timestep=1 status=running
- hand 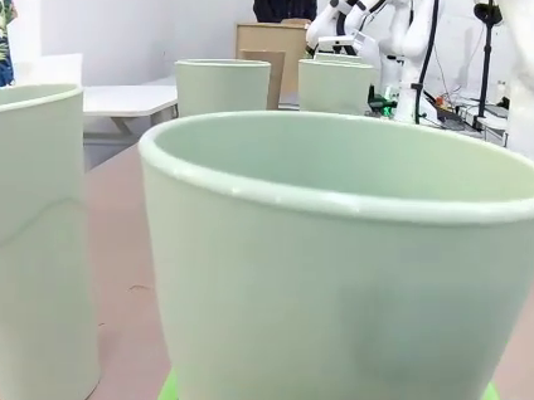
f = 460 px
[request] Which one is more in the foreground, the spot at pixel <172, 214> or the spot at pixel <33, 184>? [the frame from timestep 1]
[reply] The spot at pixel <172, 214>.
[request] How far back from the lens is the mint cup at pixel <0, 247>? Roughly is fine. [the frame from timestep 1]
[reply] Around 16 centimetres.
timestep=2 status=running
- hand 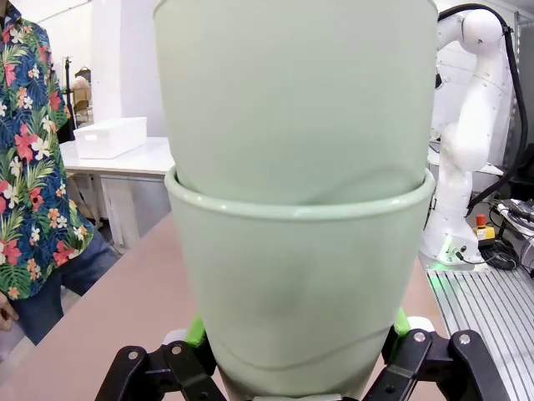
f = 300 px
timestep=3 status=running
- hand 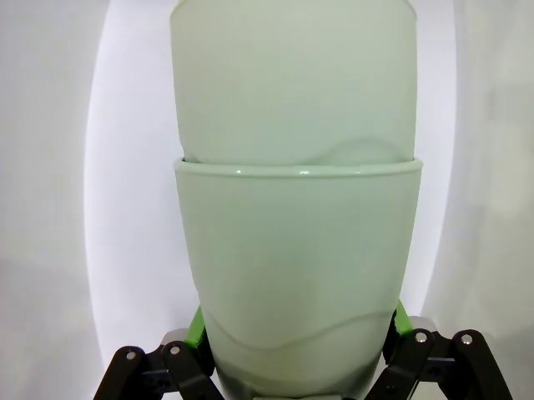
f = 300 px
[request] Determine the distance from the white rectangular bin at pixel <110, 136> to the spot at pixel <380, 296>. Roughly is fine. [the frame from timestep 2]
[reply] Around 145 centimetres.
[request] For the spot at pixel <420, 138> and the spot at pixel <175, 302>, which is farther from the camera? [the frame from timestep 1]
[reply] The spot at pixel <420, 138>.
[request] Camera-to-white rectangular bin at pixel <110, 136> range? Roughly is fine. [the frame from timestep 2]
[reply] Around 125 centimetres.
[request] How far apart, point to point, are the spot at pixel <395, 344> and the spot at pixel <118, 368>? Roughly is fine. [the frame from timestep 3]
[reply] Around 10 centimetres.
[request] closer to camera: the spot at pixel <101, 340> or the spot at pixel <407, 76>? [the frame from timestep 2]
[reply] The spot at pixel <407, 76>.
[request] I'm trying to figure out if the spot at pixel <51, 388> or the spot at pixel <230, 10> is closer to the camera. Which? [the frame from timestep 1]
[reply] The spot at pixel <51, 388>.
